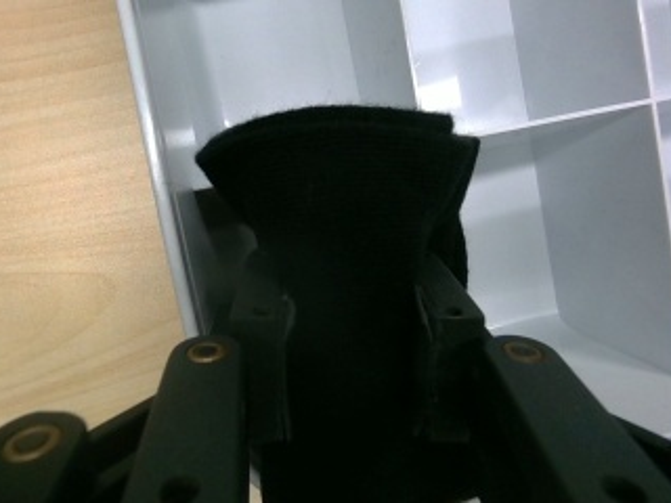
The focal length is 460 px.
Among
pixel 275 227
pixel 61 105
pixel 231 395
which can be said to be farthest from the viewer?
pixel 61 105

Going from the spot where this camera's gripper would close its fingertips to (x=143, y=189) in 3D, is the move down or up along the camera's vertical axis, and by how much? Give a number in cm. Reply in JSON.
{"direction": "up", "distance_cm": 3.0}

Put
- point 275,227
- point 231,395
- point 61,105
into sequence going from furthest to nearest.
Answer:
point 61,105 > point 275,227 > point 231,395

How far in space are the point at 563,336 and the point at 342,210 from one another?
12.7 cm

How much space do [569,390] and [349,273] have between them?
0.038 m

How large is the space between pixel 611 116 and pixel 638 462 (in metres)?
0.111

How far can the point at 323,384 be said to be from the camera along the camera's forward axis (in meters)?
0.088

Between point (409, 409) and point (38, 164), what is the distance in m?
0.148

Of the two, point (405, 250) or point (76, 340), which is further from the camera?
point (76, 340)

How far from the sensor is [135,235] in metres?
0.159

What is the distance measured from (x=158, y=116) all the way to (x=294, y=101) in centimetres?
8.4

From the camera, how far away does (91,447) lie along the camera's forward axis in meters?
0.058

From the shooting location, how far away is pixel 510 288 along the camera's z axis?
17.8cm

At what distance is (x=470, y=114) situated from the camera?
0.173 meters

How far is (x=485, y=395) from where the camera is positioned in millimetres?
73

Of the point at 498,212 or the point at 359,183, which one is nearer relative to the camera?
the point at 359,183

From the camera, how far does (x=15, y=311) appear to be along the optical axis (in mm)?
154

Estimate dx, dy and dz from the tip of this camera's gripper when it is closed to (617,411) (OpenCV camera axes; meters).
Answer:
(0.072, 0.033, 0.007)

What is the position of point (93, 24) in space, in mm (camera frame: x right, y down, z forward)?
(-85, -80, 152)

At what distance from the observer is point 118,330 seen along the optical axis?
6.31 inches

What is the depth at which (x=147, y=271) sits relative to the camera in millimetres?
160

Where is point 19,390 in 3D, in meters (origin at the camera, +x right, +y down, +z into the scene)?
(-0.115, 0.051, 0.156)

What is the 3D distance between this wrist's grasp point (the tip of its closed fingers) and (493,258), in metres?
0.086

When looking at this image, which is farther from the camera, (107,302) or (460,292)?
(107,302)

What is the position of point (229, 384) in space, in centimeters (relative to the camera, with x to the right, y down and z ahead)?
(-1.5, 1.9, 6.3)

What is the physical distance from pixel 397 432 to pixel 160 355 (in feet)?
0.350

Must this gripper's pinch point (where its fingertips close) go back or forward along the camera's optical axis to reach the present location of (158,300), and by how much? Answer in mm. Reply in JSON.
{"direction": "forward", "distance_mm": 48}
